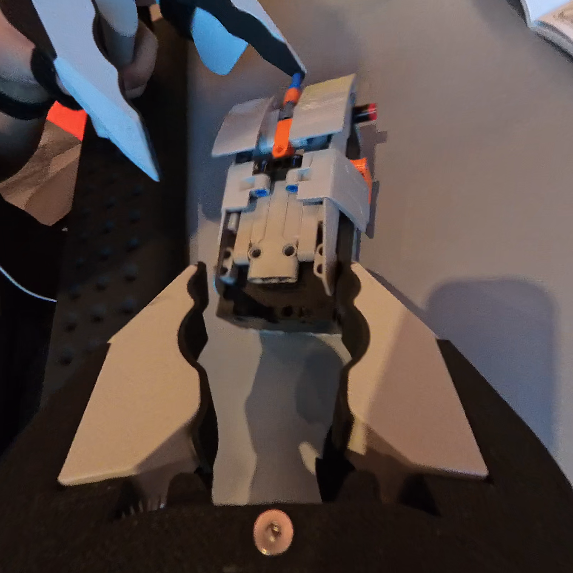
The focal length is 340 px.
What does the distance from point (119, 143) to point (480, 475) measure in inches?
7.28

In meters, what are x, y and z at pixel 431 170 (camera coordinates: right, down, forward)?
(0.074, -0.060, 0.180)

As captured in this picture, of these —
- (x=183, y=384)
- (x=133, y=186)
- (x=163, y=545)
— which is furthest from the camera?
(x=133, y=186)

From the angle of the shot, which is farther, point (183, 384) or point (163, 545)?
point (183, 384)

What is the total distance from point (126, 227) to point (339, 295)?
0.528 ft

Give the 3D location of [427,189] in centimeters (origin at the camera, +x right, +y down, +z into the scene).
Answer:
(7.1, -4.9, 17.7)

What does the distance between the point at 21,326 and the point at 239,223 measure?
17.9 centimetres

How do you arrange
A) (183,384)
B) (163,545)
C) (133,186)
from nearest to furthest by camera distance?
(163,545) < (183,384) < (133,186)

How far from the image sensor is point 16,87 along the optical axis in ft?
0.789

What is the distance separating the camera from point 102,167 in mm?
261

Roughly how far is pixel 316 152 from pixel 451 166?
74 millimetres

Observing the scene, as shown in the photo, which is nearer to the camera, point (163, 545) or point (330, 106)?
point (163, 545)

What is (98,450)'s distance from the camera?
6.4 centimetres

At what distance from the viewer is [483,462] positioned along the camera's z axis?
6.3 cm

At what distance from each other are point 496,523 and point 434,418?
20 millimetres

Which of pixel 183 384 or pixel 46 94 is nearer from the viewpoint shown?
pixel 183 384

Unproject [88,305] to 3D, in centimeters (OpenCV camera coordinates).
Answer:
(-12.5, 1.2, 21.4)

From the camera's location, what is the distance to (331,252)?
0.143m

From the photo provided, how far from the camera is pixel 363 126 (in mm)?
206

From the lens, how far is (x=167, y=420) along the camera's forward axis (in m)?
0.070

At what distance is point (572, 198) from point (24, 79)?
0.323m

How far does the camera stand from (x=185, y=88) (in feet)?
0.932

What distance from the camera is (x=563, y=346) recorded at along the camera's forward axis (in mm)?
133
